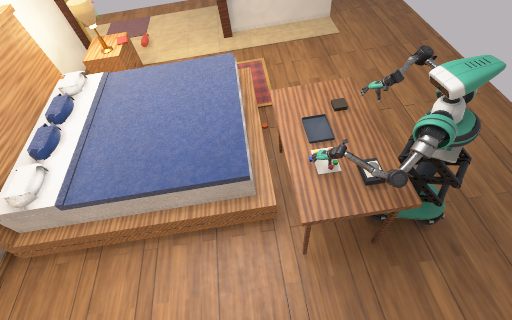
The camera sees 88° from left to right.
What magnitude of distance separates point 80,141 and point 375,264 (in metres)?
2.679

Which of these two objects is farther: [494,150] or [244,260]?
[494,150]

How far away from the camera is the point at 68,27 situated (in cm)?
378.4

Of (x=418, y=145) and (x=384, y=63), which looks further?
(x=384, y=63)

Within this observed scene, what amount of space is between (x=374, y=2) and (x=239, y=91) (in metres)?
3.492

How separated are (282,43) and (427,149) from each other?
10.569ft

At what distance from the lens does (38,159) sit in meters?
2.225

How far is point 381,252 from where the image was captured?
6.962 feet

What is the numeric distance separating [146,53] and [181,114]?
2451 mm

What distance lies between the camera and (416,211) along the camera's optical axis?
202.5cm

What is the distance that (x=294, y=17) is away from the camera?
4.288 meters

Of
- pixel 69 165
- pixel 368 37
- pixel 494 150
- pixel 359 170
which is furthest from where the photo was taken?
pixel 368 37

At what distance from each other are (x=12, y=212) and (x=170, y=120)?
134.1 cm

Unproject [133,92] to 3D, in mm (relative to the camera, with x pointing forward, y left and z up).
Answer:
(2708, 1249, 688)

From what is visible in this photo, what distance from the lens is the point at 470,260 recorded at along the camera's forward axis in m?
2.023

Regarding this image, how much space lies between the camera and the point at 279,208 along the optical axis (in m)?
2.438

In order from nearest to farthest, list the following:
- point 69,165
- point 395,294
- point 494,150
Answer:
point 395,294
point 69,165
point 494,150

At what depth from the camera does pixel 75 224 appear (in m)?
2.212

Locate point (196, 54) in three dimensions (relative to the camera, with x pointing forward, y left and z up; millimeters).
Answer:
(4071, 912, 1617)

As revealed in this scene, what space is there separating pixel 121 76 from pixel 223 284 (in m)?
2.388

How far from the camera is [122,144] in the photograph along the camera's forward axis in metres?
2.287

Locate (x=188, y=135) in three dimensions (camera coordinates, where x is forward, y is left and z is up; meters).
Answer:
(2.270, 0.577, 0.209)

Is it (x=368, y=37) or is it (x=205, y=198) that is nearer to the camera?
(x=205, y=198)
